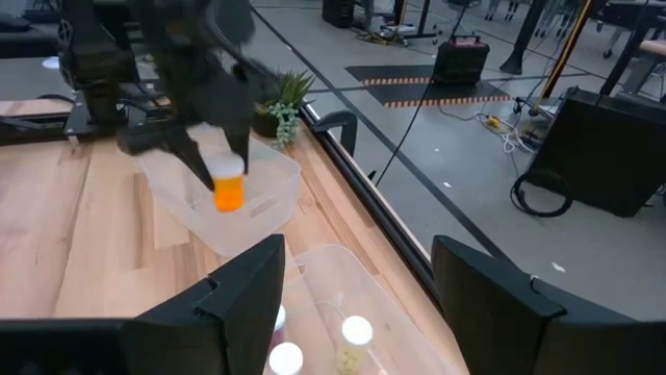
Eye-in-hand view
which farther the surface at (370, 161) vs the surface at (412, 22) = surface at (412, 22)
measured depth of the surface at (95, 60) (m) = 0.5
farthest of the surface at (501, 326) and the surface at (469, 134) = surface at (469, 134)
